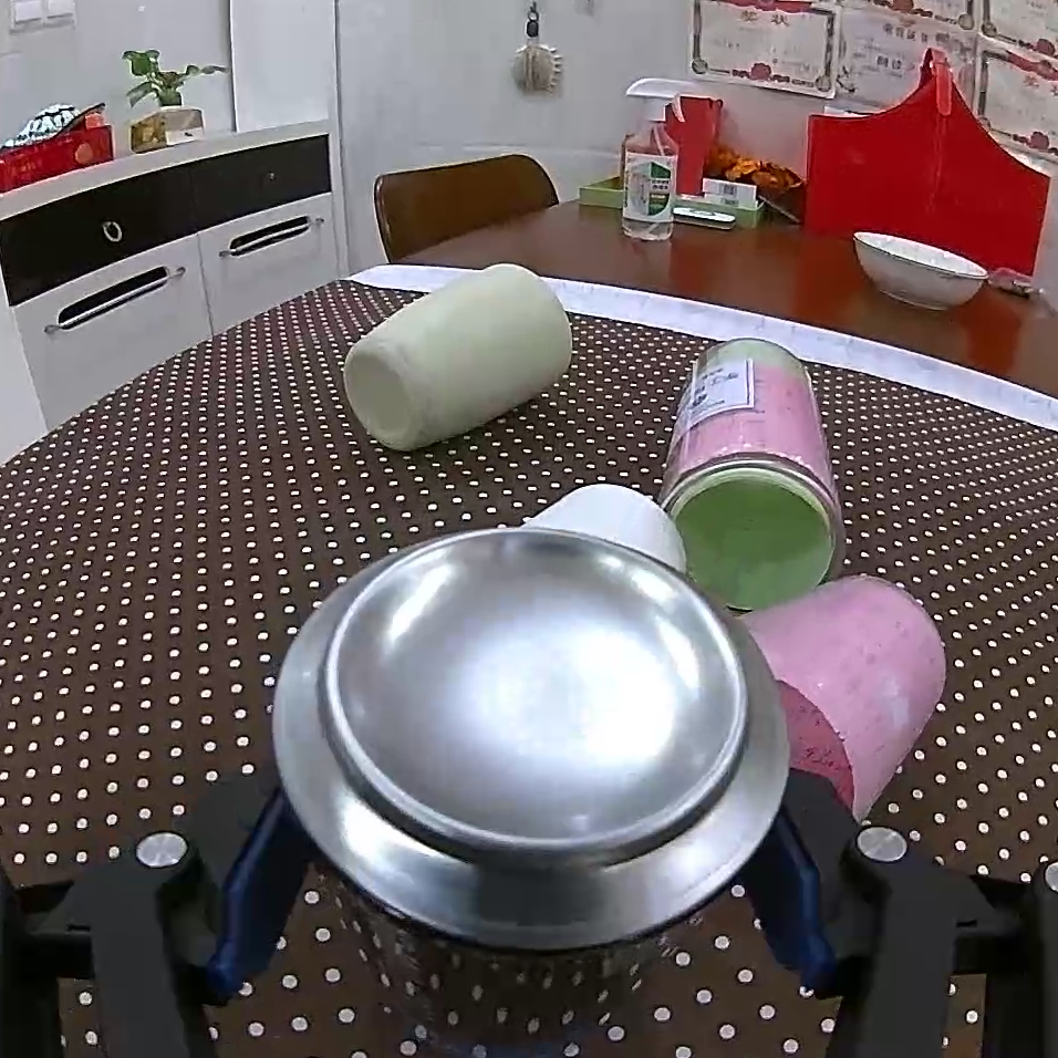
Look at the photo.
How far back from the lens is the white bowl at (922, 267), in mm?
585 mm from the camera.
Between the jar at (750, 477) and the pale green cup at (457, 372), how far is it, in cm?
Roughly 15.5 cm.
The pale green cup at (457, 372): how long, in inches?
Best guess, 4.7 in.
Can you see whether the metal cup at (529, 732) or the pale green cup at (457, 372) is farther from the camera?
I think the pale green cup.
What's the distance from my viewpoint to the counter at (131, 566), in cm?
It's roughly 26.4 cm from the lens.
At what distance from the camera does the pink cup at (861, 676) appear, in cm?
Approximately 14.7 cm.
